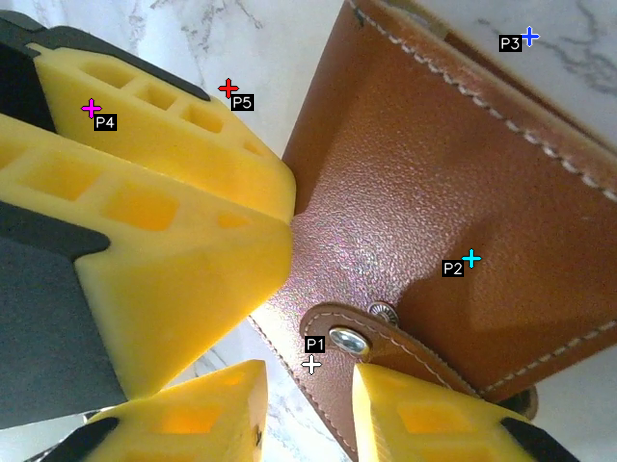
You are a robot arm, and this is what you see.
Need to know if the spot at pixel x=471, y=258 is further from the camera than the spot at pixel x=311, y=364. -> no
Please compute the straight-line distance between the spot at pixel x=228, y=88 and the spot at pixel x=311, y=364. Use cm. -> 9.8 cm
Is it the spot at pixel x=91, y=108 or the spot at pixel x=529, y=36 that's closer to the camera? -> the spot at pixel x=529, y=36
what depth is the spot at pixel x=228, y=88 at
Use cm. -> 13.5 cm
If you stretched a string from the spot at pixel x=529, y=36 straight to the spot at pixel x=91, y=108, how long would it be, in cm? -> 8.9 cm
